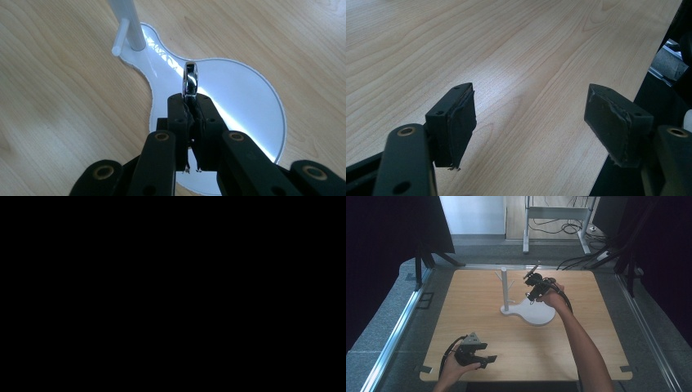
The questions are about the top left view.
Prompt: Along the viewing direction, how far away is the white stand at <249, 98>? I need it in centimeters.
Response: 22.6 cm or so.

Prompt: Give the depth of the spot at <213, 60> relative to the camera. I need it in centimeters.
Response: The spot at <213, 60> sits about 23.3 cm away.

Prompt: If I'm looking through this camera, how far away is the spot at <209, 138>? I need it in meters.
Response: 0.078 m, roughly.

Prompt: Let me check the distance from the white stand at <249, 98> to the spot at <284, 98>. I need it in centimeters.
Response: 5.4 cm

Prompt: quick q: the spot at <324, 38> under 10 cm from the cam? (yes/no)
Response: No

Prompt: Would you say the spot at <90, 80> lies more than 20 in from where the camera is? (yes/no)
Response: No

